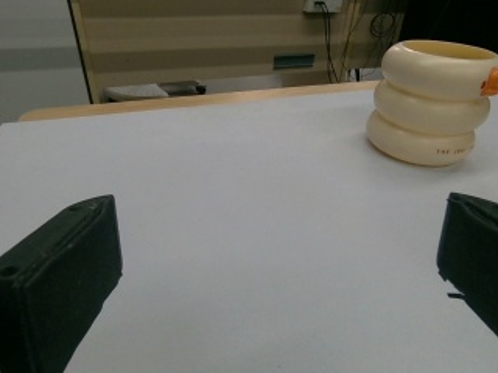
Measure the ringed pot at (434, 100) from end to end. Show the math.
Real size ≈ 12.9 cm
Endpoints: (420, 166), (451, 42)
Size in pixels = sqrt((451 - 420)^2 + (166 - 42)^2) = 128 px
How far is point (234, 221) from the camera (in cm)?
24.7
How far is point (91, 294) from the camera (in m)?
0.08
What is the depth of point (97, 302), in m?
0.08
